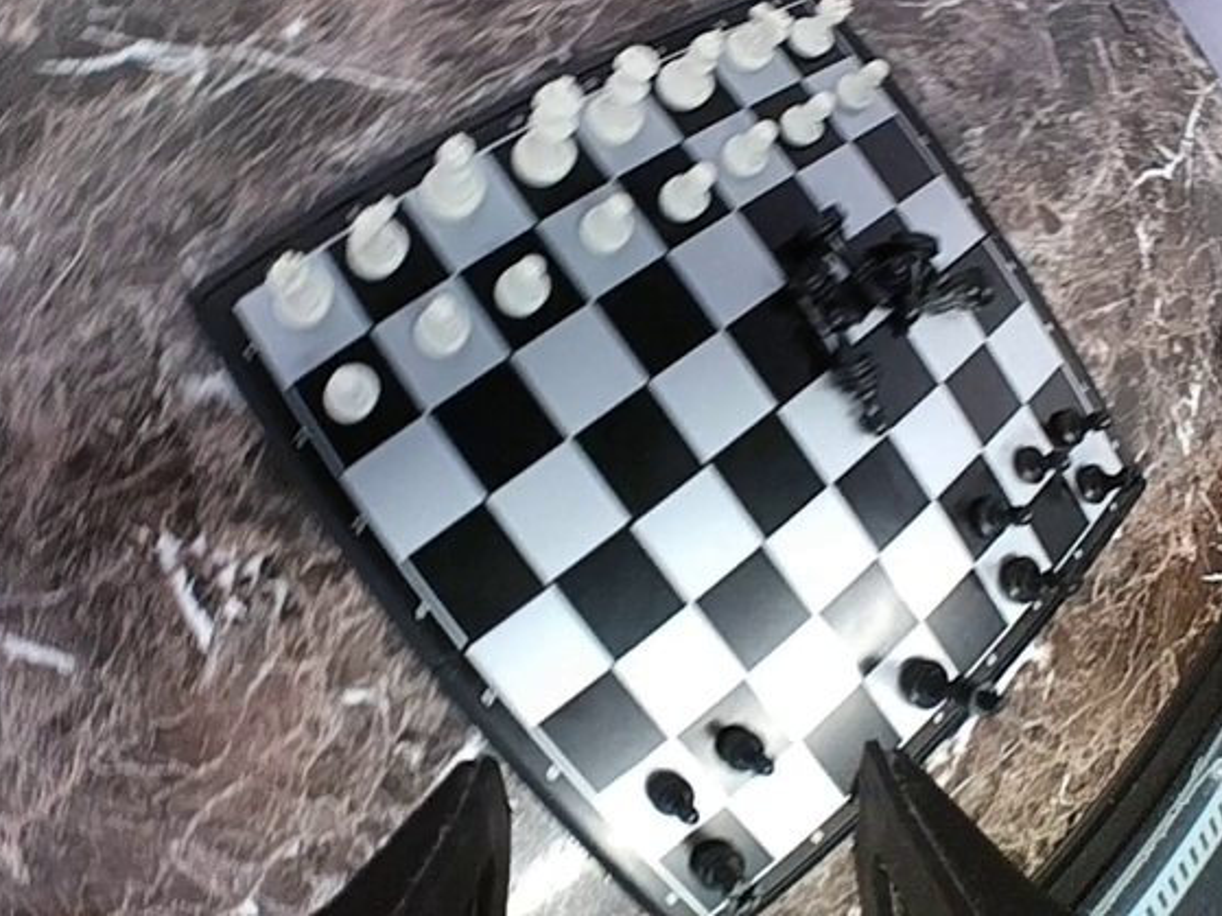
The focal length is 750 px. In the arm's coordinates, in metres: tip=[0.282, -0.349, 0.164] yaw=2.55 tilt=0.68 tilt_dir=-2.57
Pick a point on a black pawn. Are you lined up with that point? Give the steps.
Black pawn: at (739, 746)
Spot straight below the gripper: (546, 656)
Error right in the picture ≈ 0.061 m
Error up in the picture ≈ -0.033 m
Picture right, in the arm's axes = (cos(yaw), sin(yaw)) = (cos(2.55), sin(2.55)) = (-0.830, 0.558)
Picture up, in the arm's axes = (-sin(yaw), cos(yaw)) = (-0.558, -0.830)
Move = error right * picture right + error up * picture up = 0.061 * (-0.830, 0.558) + (-0.033) * (-0.558, -0.830) = (-0.032, 0.061) m
Goal = tip + move = (0.282, -0.349) + (-0.032, 0.061) = (0.250, -0.288) m
Distance to move = sqrt((-0.032)^2 + 0.061^2) = 0.069 m
Lined up (within 0.02 m)? 0.069 >= 0.02, so no
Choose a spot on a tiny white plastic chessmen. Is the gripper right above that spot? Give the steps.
Tiny white plastic chessmen: at (381, 243)
Spot straight below the gripper: (546, 656)
Error right in the picture ≈ -0.054 m
Error up in the picture ≈ 0.122 m
Picture right, in the arm's axes = (cos(yaw), sin(yaw)) = (cos(2.55), sin(2.55)) = (-0.830, 0.558)
Picture up, in the arm's axes = (-sin(yaw), cos(yaw)) = (-0.558, -0.830)
Move = error right * picture right + error up * picture up = -0.054 * (-0.830, 0.558) + 0.122 * (-0.558, -0.830) = (-0.023, -0.131) m
Goal = tip + move = (0.282, -0.349) + (-0.023, -0.131) = (0.259, -0.480) m
Distance to move = sqrt((-0.023)^2 + (-0.131)^2) = 0.133 m
Lined up (within 0.02 m)? 0.133 >= 0.02, so no
